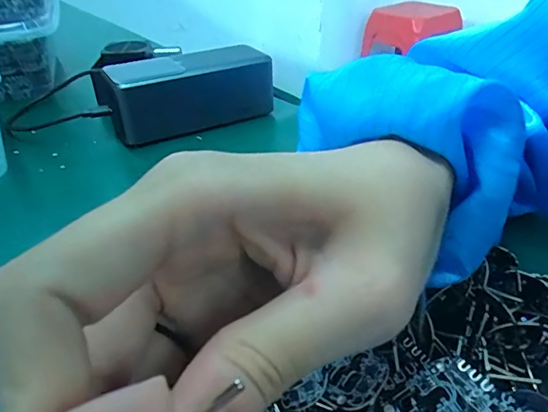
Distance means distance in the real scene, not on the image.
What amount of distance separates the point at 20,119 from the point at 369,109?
0.37 m

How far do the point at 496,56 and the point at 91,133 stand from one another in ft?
0.94

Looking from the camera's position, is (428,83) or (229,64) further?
(229,64)

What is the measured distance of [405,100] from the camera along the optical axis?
140mm

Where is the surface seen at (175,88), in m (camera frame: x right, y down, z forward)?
(-0.074, -0.088, 0.336)

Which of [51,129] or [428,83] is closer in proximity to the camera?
[428,83]

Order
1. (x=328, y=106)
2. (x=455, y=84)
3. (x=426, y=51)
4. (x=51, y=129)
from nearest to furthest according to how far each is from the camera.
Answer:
(x=455, y=84)
(x=328, y=106)
(x=426, y=51)
(x=51, y=129)

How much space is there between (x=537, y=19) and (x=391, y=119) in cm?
13.4

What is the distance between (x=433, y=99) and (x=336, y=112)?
0.03 m

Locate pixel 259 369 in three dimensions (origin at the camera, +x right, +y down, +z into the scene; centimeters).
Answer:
(-0.3, 3.2, 8.8)

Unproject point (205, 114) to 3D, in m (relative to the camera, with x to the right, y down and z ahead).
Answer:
(-0.055, -0.073, 0.358)

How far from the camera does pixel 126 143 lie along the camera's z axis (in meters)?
0.34

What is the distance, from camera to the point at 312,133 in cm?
17.8

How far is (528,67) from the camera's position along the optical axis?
22.2 cm

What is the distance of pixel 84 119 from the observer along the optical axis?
0.35 meters

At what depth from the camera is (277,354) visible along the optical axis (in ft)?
0.29

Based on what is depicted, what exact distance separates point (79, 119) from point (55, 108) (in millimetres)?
94

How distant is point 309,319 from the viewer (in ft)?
0.30

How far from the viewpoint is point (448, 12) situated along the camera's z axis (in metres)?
1.78

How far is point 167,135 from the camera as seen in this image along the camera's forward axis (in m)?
0.35

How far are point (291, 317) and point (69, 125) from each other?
31.2 cm

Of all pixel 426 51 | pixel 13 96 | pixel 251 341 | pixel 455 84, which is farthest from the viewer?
pixel 13 96

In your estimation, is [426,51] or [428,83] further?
[426,51]
